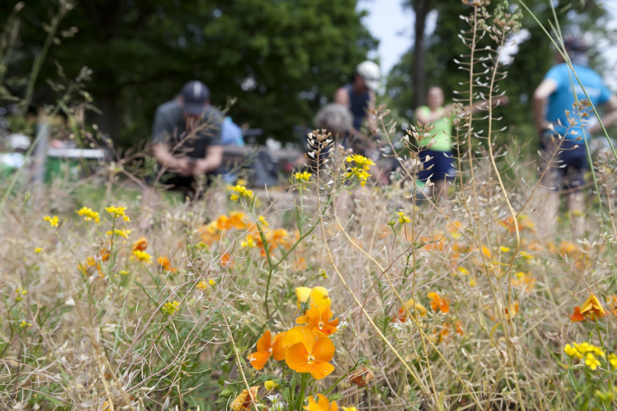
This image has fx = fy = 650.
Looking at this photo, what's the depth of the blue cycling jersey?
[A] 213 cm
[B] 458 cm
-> B
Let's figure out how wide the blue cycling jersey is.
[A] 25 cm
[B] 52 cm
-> B
